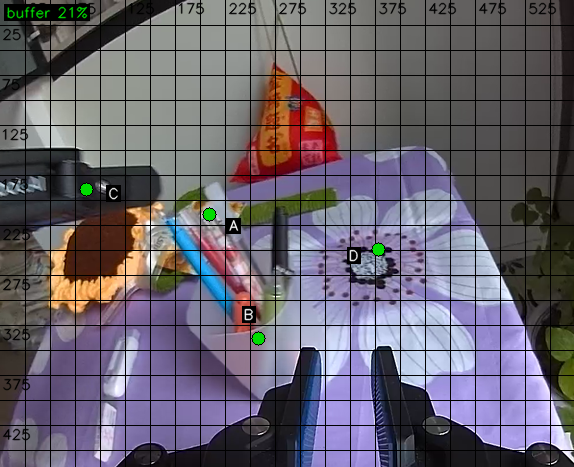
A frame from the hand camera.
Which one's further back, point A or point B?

Probably point A.

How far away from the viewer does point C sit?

0.121 meters or so.

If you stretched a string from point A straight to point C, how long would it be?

I'd say 0.115 meters.

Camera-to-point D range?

It's roughly 0.330 meters from the lens.

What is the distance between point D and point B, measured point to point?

Estimated: 0.179 meters.

